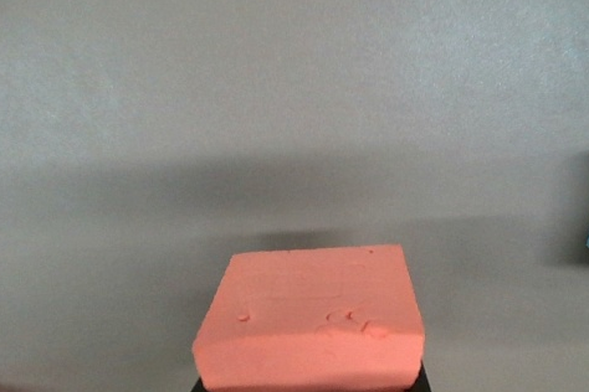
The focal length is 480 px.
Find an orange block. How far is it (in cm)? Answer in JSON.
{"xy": [308, 345], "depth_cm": 12.5}
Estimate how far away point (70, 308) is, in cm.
28.1
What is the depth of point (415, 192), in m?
0.26
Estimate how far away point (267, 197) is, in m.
0.26
